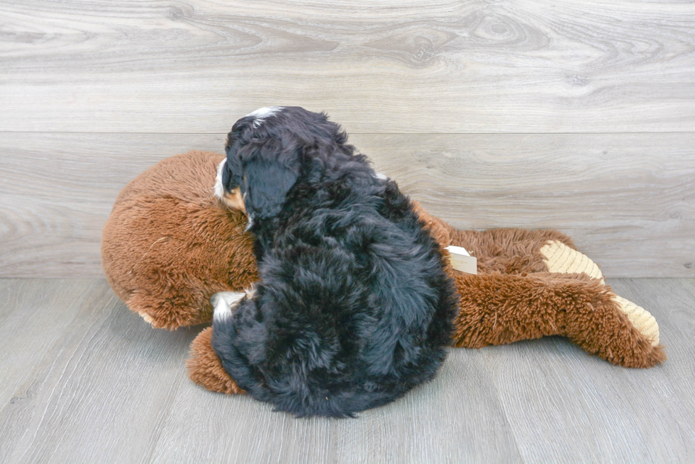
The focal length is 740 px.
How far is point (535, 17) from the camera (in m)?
0.847
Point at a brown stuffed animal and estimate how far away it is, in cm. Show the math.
Location: (220, 257)
Edges: (106, 240), (654, 321)
Apparent size = sqrt((654 - 106)^2 + (321 - 240)^2) = 554 px
Real size: about 58.0 cm
Distance from the camera = focal length * real size / apparent size = 740 * 58.0 / 554 = 77.5 cm
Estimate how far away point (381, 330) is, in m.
0.676
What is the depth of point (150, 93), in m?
0.868
